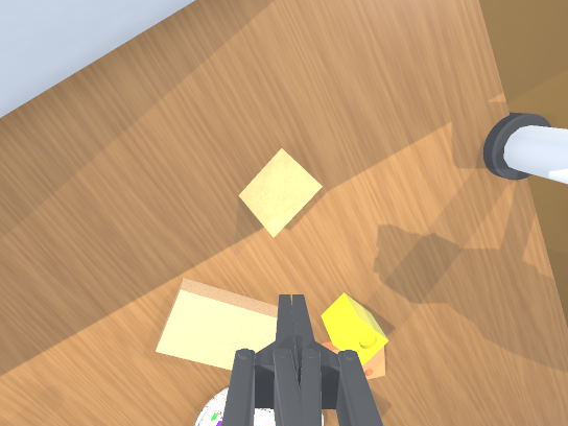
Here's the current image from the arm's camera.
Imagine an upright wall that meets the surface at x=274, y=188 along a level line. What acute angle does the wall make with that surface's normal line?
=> About 50°.
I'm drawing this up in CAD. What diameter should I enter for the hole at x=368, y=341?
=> About 26 mm.
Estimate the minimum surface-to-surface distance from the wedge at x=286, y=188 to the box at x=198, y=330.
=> About 121 mm.
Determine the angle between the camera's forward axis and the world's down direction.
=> About 21°.
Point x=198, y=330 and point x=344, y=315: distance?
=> About 204 mm.
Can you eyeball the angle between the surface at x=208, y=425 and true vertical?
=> About 60°.
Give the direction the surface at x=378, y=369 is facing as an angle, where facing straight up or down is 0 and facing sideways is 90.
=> About 1°.
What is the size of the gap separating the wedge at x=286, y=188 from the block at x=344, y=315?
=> About 170 mm.
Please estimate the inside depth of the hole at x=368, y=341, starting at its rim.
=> About 8 mm.
